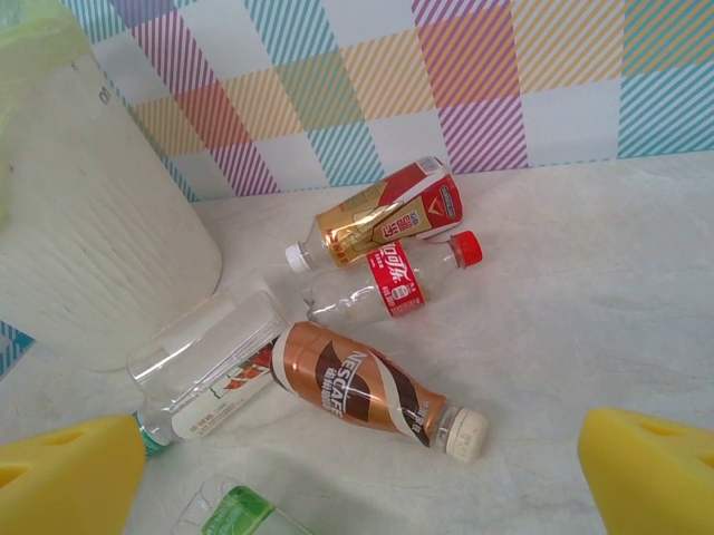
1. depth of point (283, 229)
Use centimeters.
57 cm.
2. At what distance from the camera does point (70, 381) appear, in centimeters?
51 cm.
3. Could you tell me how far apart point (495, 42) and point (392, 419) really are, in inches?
14 in.
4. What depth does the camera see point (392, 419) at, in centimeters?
30 cm.
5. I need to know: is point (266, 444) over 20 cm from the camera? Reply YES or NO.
YES.
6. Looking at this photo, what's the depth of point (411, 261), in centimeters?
36 cm.
